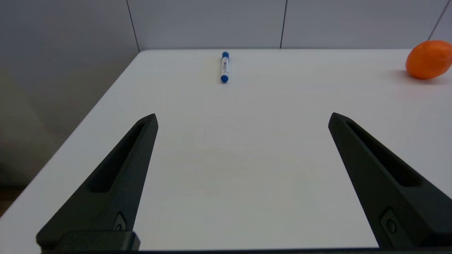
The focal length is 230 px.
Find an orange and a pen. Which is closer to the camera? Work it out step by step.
Orange: pixel (428, 59), depth ≈ 44.9 cm
Pen: pixel (224, 66), depth ≈ 50.9 cm
Comparison: 44.9 < 50.9
Answer: orange
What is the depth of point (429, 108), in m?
0.399
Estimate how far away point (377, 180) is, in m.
0.083
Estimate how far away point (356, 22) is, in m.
0.605
